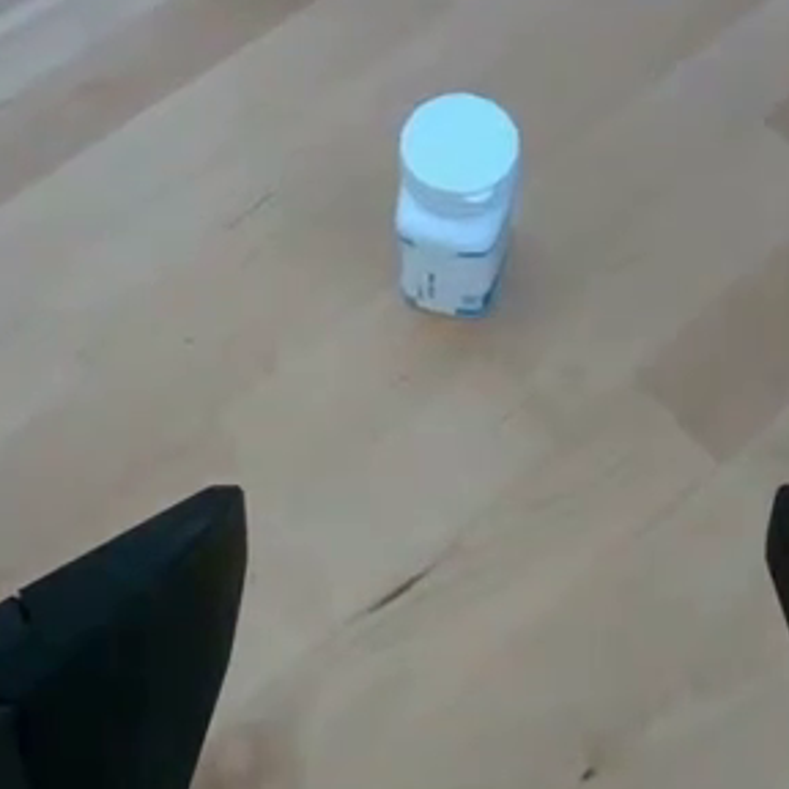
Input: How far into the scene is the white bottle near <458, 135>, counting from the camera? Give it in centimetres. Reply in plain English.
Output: The depth of the white bottle near <458, 135> is 29.5 cm.
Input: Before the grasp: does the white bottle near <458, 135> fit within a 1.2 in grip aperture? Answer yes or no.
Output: No.
